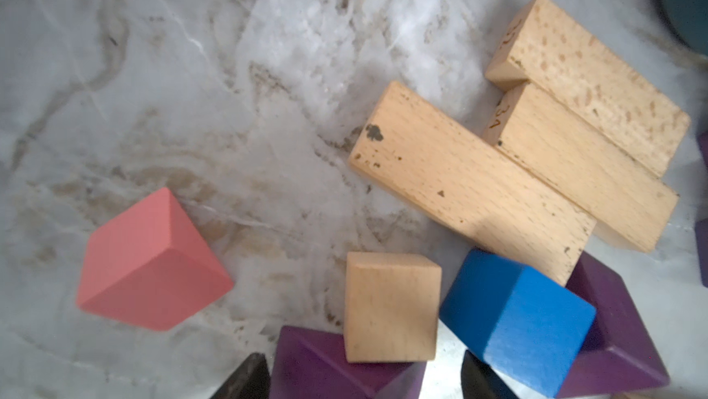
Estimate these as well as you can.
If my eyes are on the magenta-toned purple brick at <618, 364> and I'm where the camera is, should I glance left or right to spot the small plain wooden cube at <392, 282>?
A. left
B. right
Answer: A.
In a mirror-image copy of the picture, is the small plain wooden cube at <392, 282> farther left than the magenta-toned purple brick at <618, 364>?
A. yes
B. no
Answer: B.
